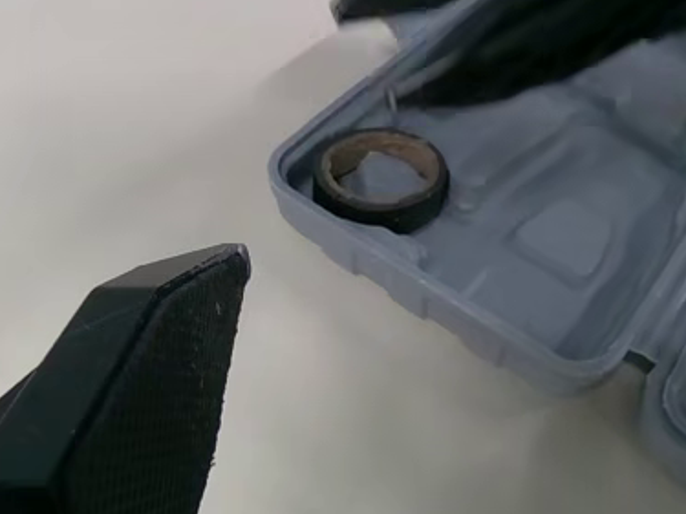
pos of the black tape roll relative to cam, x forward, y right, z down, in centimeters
(22.1, -0.7, -0.1)
